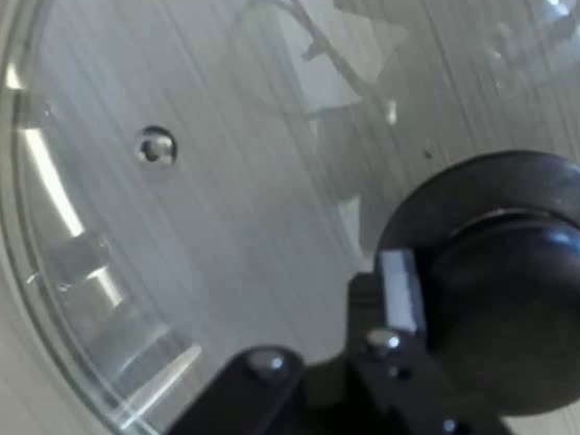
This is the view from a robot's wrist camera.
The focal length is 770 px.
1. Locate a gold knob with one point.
not in frame
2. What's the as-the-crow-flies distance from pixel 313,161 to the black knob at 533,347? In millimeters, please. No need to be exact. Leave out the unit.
76
